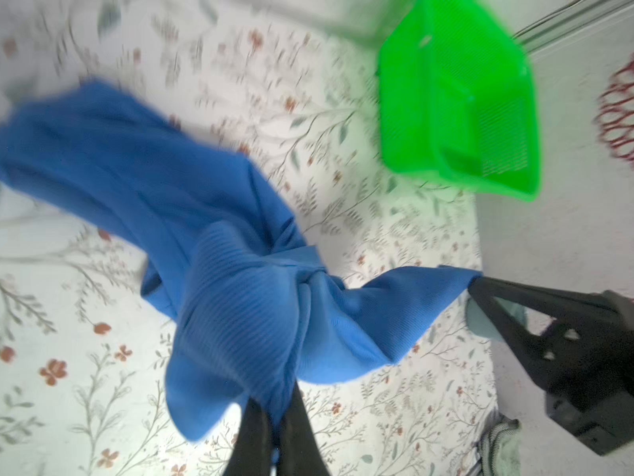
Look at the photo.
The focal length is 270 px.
In the actual world, the point at (435, 271) is how far from the point at (401, 354)? Answer in inches.
2.9
Of the point at (49, 415) and the point at (167, 72), which is a longer way from the camera?
point at (167, 72)
How far is the point at (147, 53) to the point at (49, 415)? Answer in inches.
11.5
Which lies at the greater depth: the point at (401, 354) or the point at (517, 435)?
point at (517, 435)
